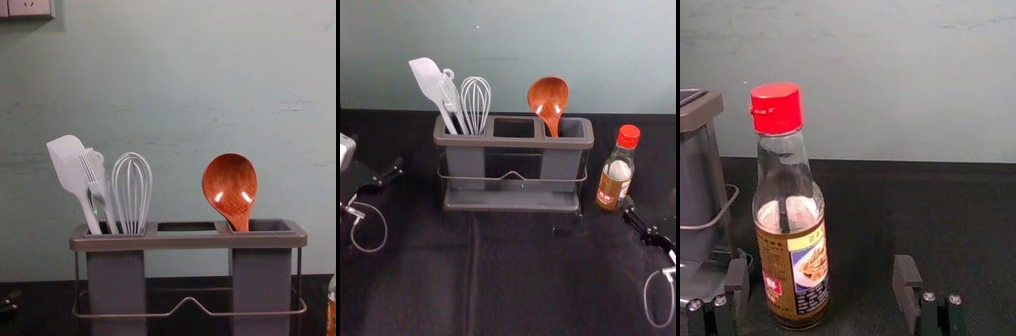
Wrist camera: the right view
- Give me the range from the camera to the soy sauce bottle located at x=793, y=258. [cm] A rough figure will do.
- Approx. 24 centimetres.
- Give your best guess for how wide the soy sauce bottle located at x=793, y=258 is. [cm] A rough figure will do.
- Approx. 5 centimetres.
